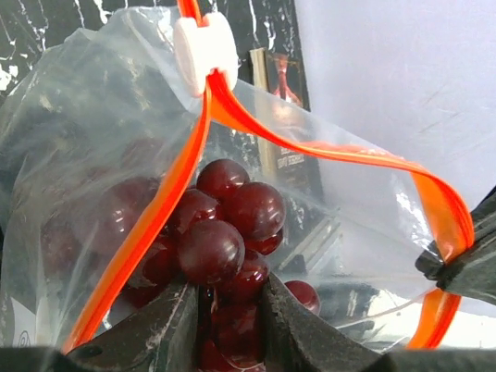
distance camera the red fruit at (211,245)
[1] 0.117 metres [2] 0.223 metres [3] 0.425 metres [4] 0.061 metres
[1]
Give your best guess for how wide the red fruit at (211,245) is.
0.020 metres
